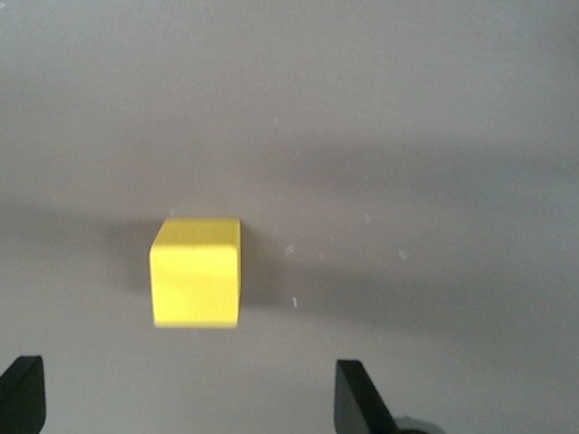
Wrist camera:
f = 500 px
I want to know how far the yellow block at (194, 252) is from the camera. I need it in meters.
About 0.271m.
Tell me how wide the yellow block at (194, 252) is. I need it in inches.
About 1.9in.
